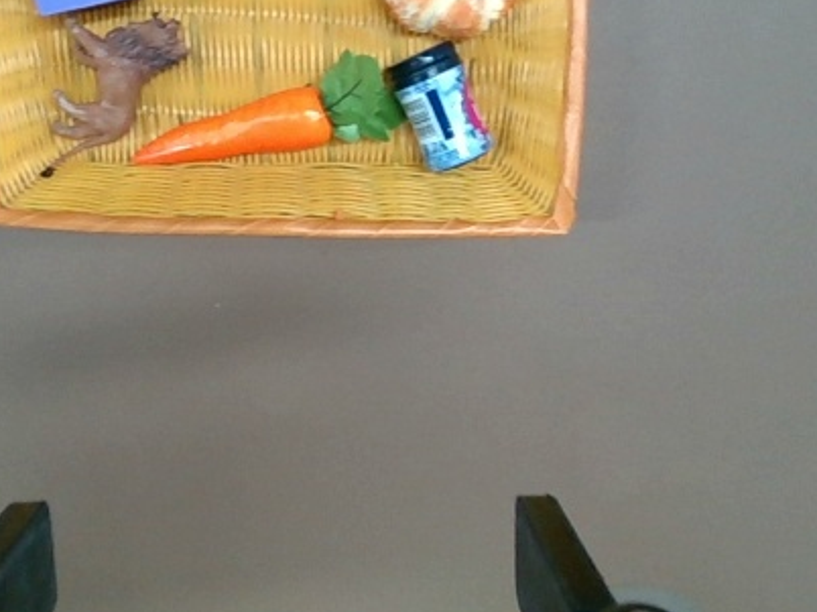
Assuming the lens faces south, is the brown toy animal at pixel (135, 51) east or west of the carrot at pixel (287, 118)? -> east
Trimming the picture from its right side, which would disappear sooner: the carrot or the brown toy animal? -> the carrot
